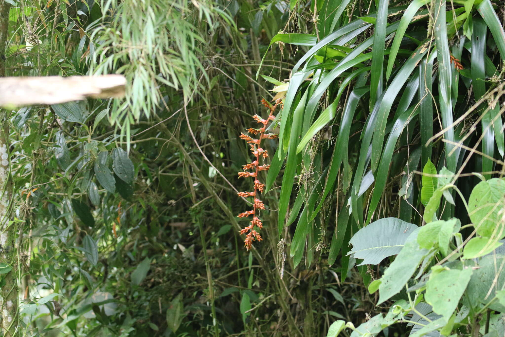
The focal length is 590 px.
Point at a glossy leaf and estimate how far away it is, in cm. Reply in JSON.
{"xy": [381, 240], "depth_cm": 154.0}
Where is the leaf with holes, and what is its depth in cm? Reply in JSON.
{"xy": [122, 165], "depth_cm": 234.3}
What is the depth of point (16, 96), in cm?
106.3
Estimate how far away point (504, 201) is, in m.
1.269
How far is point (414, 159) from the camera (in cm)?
168.3
